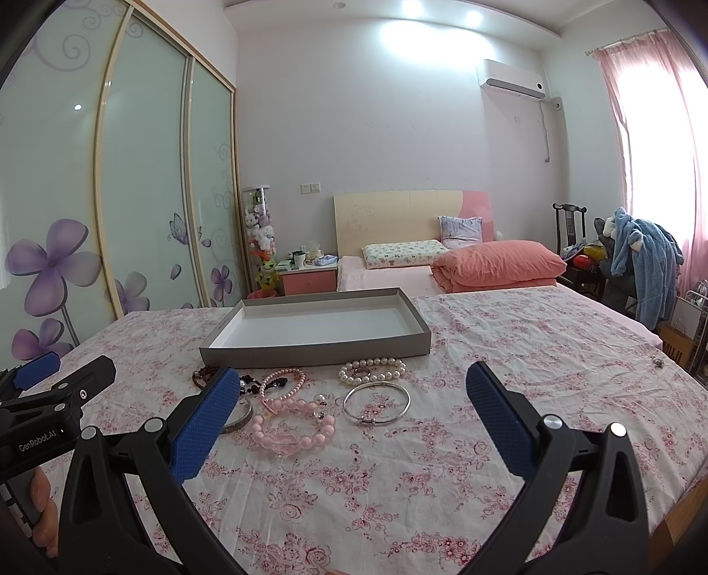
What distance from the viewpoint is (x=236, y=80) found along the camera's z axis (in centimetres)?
191.6

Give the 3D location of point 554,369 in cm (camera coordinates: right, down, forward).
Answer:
(25.8, 10.5, 27.0)

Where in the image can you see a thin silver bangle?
(376, 404)

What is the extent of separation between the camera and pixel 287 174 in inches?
88.06

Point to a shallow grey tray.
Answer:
(319, 350)

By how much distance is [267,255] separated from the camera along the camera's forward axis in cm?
225.2

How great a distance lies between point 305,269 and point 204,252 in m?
0.80

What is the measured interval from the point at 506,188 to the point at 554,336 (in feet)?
8.35

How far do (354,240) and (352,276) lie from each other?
23.18 inches

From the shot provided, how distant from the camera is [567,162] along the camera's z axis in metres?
2.12

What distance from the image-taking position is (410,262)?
6.416 ft

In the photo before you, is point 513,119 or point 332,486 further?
point 513,119

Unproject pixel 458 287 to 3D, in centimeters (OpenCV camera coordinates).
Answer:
(52.2, 0.1, 129.3)

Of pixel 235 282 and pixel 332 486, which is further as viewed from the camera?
pixel 235 282

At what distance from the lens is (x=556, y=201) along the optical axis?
2339 mm

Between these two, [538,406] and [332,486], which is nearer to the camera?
[332,486]

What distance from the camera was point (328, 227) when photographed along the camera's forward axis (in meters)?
2.38

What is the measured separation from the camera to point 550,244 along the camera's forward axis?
8.103 feet

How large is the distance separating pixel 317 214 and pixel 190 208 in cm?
114.4
